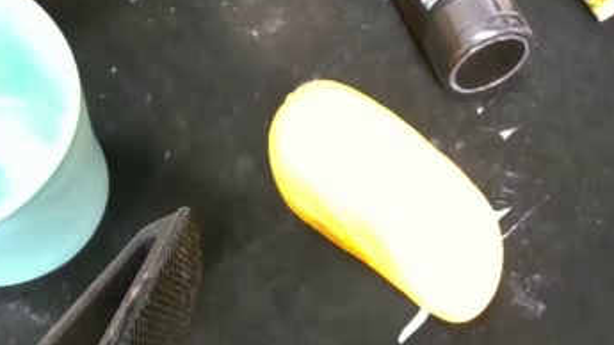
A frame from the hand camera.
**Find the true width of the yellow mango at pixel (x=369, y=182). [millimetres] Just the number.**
55

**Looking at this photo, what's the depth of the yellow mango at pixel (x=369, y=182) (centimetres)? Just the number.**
22.6

